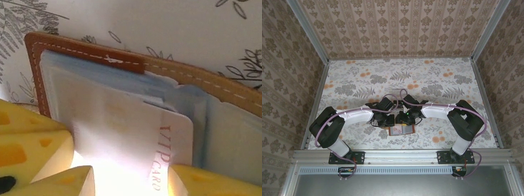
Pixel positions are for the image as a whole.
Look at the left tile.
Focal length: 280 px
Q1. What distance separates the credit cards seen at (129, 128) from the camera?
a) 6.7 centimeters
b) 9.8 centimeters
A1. b)

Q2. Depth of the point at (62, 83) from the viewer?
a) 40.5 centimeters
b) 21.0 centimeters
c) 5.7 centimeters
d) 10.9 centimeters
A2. d)

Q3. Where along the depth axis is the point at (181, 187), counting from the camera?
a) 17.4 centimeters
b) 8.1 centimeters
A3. b)

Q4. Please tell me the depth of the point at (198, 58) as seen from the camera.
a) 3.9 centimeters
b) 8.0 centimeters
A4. b)

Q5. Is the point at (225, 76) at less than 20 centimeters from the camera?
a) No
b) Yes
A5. b)

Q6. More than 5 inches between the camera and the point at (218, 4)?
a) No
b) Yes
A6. a)

